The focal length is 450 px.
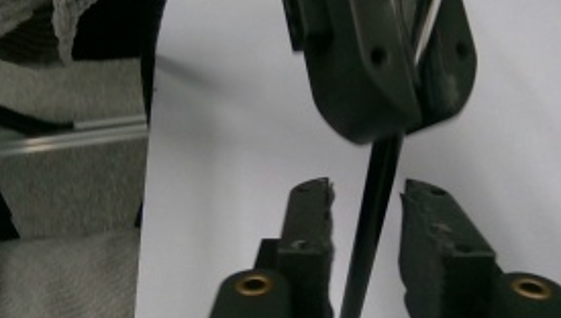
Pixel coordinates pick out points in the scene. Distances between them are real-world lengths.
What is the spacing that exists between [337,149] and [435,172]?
0.179 ft

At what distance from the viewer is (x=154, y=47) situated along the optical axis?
0.336 metres

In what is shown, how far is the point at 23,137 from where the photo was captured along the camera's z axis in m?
1.196

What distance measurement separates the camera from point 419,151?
23.9 cm

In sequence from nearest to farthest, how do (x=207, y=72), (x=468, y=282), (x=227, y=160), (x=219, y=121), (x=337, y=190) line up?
(x=468, y=282) < (x=337, y=190) < (x=227, y=160) < (x=219, y=121) < (x=207, y=72)

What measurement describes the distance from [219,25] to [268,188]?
165 millimetres

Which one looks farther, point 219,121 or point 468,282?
point 219,121

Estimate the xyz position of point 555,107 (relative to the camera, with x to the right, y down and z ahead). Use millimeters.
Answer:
(164, -31, 251)

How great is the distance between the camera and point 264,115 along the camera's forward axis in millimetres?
273

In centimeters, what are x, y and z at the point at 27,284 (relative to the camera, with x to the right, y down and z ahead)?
(-16.2, 8.1, 29.6)

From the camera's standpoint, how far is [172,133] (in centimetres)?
27.0

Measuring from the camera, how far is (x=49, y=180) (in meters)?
1.081

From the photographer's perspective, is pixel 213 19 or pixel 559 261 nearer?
pixel 559 261

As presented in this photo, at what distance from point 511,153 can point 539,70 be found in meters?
0.082

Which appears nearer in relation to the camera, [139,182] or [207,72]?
[207,72]

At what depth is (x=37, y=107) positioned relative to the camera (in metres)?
1.278

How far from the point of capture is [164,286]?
202mm

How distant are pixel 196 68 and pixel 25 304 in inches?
7.24

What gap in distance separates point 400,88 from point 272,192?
0.167m

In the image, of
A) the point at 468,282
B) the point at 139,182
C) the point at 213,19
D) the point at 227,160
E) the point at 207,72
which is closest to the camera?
the point at 468,282

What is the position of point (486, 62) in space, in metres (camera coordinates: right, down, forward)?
(0.137, -0.065, 0.286)

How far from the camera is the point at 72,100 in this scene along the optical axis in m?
1.283

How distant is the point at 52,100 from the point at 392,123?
138.8 centimetres
